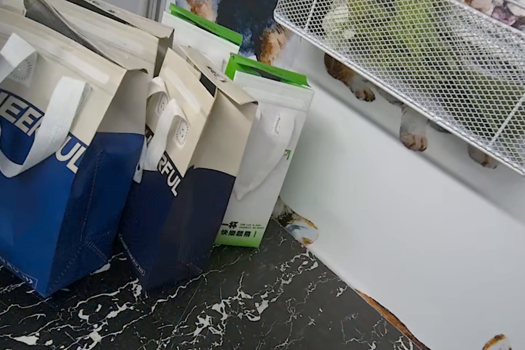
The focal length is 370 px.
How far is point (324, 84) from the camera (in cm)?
62.9
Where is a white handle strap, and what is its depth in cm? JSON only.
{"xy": [15, 52], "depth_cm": 36.0}
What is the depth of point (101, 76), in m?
0.36
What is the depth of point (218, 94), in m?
0.40
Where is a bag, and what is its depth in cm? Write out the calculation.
Location: (33, 183)
Endpoints: (16, 273), (63, 36)
Span in the image = sqrt((63 - 16)^2 + (273 - 36)^2) = 242 px
Physical span ≈ 25.2 cm
Depth = focal length * physical span / span in the image = 370 * 25.2 / 242 = 38.5 cm
